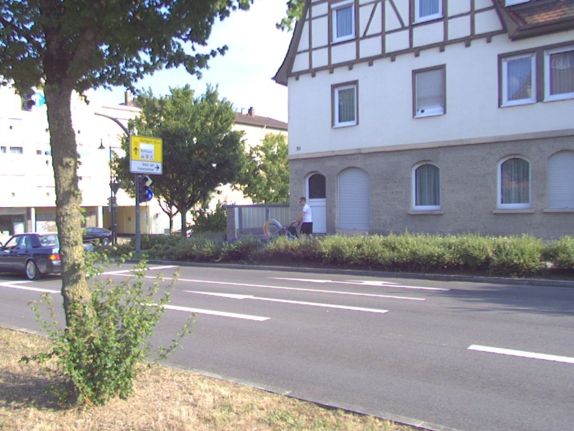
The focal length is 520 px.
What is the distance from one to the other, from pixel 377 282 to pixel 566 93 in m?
7.97

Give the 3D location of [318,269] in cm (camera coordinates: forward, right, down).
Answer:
(1587, 90, 159)

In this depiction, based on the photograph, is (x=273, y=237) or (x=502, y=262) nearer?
(x=502, y=262)

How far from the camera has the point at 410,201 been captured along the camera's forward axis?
58.7ft

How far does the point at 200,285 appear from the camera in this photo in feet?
42.8

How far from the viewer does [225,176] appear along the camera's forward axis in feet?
86.4

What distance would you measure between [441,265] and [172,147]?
15.7 m

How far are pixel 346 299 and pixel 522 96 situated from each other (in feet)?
31.6

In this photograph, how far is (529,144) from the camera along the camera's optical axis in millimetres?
16082

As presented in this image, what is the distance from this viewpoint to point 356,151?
1881cm

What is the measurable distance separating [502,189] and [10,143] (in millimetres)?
38893

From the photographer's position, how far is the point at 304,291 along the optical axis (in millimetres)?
11918

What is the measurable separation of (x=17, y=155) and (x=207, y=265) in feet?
105

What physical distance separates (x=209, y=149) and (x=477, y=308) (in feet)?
59.1

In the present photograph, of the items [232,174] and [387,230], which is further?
[232,174]

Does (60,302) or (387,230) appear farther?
(387,230)

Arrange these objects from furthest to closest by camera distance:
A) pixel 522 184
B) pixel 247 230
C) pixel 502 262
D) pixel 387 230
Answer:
1. pixel 247 230
2. pixel 387 230
3. pixel 522 184
4. pixel 502 262

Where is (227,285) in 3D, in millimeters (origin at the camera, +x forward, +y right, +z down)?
(12919, -1512, 1722)

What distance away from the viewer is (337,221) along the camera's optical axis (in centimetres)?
1943

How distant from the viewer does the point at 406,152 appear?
58.8 feet

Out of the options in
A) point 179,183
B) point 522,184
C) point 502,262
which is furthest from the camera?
point 179,183

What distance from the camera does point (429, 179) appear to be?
1790 centimetres

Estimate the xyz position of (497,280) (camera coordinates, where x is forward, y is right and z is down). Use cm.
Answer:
(1298, 492, 149)
